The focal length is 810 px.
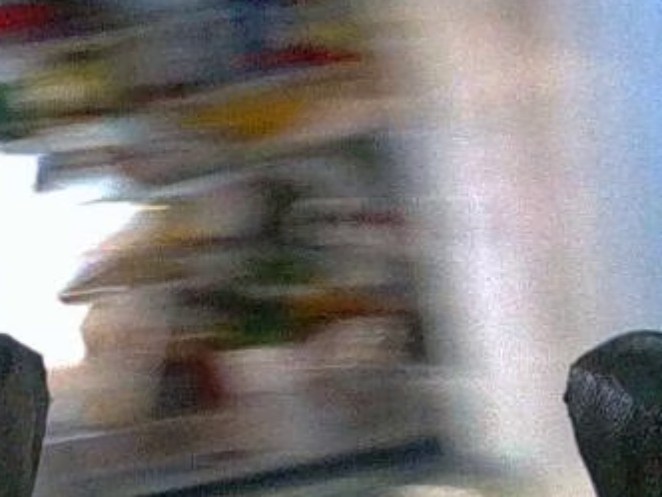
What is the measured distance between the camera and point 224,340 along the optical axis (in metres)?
0.866

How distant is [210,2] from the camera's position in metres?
0.948

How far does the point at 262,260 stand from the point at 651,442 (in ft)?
2.713

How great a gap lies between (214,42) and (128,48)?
100mm

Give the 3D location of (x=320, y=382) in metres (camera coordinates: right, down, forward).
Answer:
(-0.013, 0.143, 0.860)

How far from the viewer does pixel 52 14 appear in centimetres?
91.3

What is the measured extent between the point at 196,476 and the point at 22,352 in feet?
2.736

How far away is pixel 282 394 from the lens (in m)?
0.863

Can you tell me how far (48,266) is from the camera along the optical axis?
864 mm

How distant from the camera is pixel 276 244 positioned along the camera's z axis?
909 mm

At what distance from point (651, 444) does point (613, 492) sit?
1.3 cm

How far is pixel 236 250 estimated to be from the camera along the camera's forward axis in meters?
0.916

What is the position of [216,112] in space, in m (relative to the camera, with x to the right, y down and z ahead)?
(-0.128, -0.148, 0.901)

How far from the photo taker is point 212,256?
91.9 centimetres

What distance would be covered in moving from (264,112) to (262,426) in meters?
0.342

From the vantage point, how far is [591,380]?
0.321ft

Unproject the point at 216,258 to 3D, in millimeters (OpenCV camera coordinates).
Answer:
(-131, 12, 918)

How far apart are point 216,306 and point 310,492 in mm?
226
